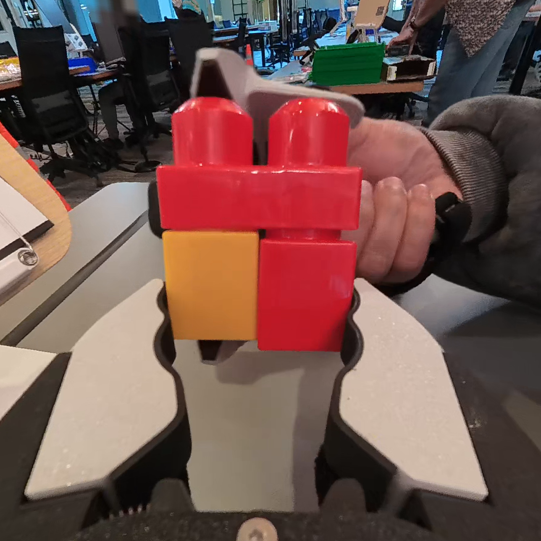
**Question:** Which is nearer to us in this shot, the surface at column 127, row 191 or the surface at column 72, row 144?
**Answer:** The surface at column 127, row 191

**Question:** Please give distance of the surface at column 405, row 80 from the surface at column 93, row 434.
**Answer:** 68.8 inches

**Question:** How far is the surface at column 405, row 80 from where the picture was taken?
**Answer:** 59.1 inches

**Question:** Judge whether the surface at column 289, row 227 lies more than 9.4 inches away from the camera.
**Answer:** No

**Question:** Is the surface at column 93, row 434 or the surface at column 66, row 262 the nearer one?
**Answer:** The surface at column 93, row 434

